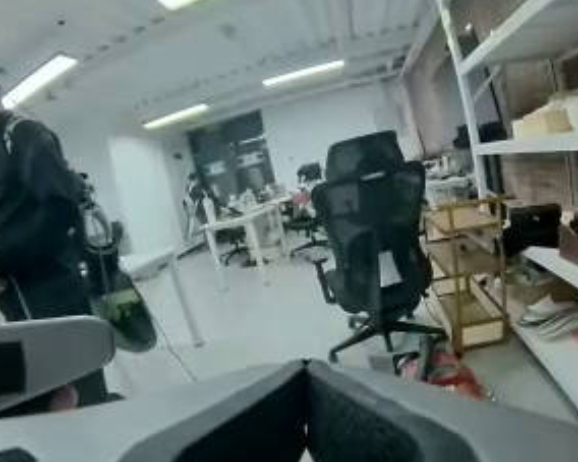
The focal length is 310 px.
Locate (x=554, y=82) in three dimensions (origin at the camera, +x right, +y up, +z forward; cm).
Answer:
(147.7, 81.7, 125.5)

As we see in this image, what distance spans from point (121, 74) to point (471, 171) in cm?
417.1

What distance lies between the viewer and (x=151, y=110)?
4773mm

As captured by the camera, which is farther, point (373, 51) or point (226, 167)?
point (226, 167)

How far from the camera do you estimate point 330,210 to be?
4.227ft

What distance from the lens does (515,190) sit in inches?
83.87

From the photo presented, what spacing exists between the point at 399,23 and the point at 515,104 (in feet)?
8.718

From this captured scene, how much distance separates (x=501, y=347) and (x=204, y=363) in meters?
1.779

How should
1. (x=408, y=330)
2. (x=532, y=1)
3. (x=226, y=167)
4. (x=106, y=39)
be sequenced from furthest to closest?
(x=226, y=167) → (x=106, y=39) → (x=408, y=330) → (x=532, y=1)

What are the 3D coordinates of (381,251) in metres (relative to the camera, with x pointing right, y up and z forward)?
(0.407, -0.093, 1.317)

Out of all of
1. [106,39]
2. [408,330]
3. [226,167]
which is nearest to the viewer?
[408,330]

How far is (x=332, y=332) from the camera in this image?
199.8 cm

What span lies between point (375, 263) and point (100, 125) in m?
4.792

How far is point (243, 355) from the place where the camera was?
1.959m

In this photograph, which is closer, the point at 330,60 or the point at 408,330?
the point at 408,330

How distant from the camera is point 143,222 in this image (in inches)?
190.79

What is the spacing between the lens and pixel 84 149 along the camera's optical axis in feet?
14.350

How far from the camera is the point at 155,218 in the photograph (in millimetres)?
5116

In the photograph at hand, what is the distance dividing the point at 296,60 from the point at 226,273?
10.624 feet

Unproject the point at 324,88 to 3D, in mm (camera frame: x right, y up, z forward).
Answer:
(553, 2273, 4576)

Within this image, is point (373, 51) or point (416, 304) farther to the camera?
point (373, 51)

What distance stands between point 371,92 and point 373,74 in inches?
12.04

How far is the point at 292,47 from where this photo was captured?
156.51 inches
